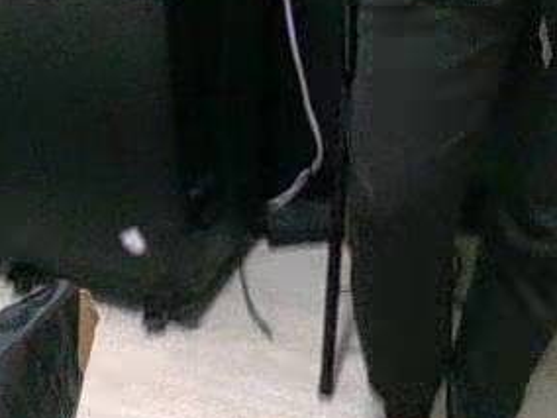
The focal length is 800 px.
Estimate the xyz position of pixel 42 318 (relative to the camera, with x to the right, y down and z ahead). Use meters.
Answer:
(-0.027, 0.013, 0.091)

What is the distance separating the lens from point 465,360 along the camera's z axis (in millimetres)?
955

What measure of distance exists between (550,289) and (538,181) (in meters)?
0.14

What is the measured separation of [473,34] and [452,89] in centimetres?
5.4

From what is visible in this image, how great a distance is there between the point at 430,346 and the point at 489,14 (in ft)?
1.27

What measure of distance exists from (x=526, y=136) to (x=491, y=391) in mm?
326

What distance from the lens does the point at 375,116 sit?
0.81 m

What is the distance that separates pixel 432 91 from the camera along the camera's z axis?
77.4cm

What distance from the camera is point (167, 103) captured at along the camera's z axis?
1.14m

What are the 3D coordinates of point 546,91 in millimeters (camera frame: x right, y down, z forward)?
(253, -111, 766)

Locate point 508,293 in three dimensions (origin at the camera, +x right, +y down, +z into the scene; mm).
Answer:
(253, 92, 887)

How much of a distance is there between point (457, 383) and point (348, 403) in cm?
29.6

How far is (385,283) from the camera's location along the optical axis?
0.88 meters

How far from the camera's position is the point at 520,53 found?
2.589ft

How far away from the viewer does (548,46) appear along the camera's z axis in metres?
0.77

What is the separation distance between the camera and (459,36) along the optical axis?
754 mm

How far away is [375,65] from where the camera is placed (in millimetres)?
793
